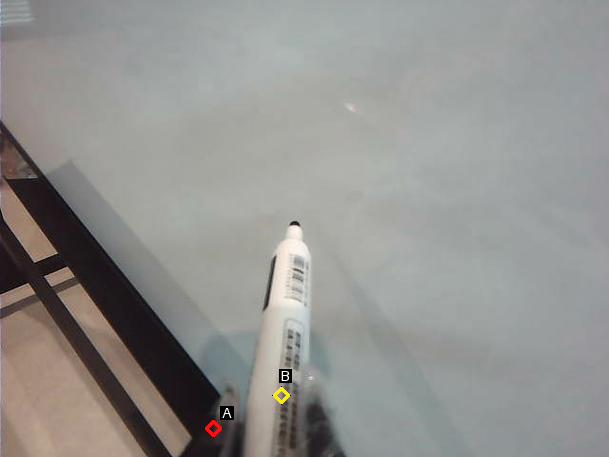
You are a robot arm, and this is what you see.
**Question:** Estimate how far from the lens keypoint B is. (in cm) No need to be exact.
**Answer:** 10

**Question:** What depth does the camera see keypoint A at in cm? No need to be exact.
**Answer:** 8

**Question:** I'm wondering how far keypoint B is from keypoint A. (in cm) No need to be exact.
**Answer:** 2

